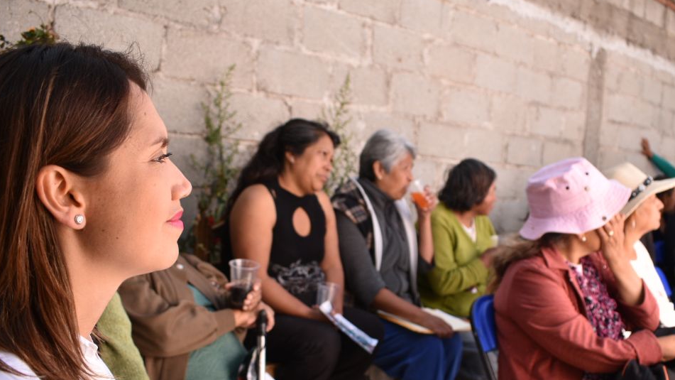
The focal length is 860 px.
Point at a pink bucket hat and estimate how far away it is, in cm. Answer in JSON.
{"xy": [571, 198], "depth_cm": 263.6}
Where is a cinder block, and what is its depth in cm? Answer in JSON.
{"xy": [111, 31], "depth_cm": 297.1}
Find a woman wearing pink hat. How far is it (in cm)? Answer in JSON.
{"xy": [573, 314], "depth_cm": 261.8}
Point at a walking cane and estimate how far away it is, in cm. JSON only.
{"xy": [262, 356], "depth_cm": 255.5}
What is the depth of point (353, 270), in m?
4.212
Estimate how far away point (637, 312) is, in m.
2.429
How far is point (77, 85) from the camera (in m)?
1.442
